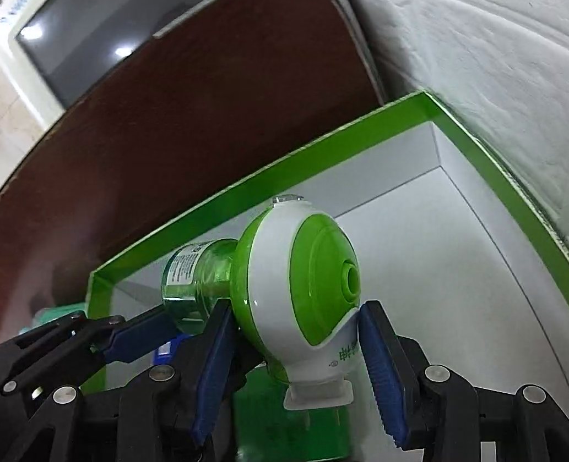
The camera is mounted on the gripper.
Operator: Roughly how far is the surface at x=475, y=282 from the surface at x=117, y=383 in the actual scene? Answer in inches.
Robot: 9.6 in.
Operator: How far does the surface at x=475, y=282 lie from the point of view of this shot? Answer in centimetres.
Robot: 16.4 cm.
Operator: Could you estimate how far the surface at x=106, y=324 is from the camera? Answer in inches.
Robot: 5.4 in.
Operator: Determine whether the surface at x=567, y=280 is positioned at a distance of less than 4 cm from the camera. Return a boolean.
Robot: False
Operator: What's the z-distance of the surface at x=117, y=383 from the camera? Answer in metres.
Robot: 0.205 m.
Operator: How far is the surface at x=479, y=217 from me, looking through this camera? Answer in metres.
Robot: 0.179 m.
